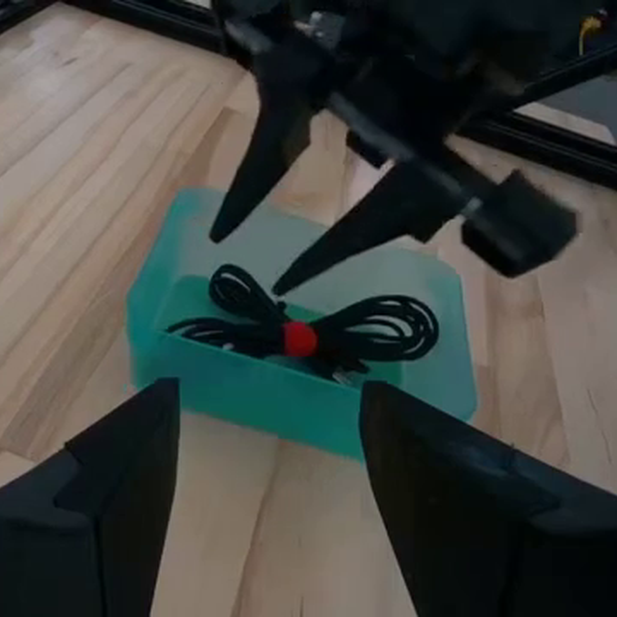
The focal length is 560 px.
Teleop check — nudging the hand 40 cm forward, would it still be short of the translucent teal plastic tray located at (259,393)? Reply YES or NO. NO
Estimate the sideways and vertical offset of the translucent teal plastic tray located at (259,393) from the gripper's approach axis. right by 0.6 cm; down by 8.2 cm
